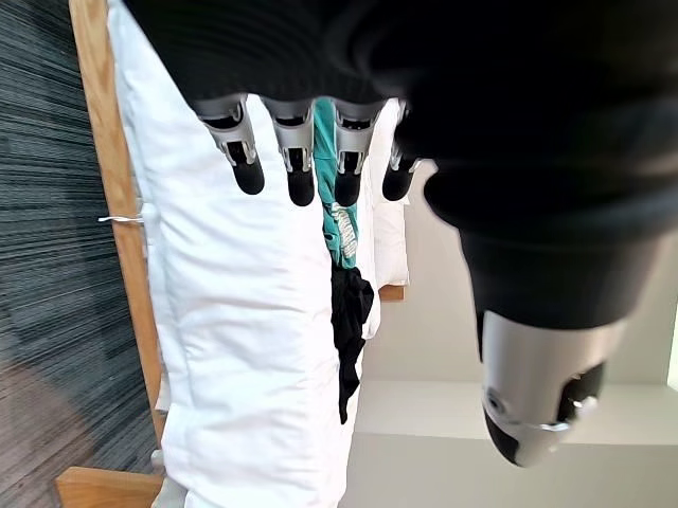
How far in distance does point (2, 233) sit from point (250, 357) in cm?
51.3

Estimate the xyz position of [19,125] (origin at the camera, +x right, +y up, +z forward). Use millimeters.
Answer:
(-617, 279, 619)

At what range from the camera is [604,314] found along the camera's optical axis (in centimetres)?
6.4

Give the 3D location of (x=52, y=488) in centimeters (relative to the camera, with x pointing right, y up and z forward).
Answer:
(-57.9, -42.5, 64.5)

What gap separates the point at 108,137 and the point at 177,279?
0.235 meters

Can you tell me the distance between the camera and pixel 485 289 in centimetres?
7.2

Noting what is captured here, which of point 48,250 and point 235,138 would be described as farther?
point 48,250

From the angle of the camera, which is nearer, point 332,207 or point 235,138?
point 235,138

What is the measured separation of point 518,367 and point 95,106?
63.1 cm

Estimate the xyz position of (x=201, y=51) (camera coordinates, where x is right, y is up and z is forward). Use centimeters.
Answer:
(-3.0, 4.6, 6.9)

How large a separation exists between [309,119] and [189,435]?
53.2 centimetres

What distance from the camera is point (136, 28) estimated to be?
421mm

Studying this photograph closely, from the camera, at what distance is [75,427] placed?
701mm

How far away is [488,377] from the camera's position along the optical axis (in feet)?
0.276

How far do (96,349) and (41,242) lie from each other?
259 mm

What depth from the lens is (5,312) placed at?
58.4 cm

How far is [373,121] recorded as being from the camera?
126 mm

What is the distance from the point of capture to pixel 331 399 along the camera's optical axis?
554mm

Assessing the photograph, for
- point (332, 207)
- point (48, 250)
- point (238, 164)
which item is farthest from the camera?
point (48, 250)

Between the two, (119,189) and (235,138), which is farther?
(119,189)

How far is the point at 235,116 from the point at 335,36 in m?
0.056

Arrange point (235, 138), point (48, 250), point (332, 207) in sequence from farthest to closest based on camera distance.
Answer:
point (48, 250) > point (332, 207) > point (235, 138)

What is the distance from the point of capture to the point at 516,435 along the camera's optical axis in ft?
0.288
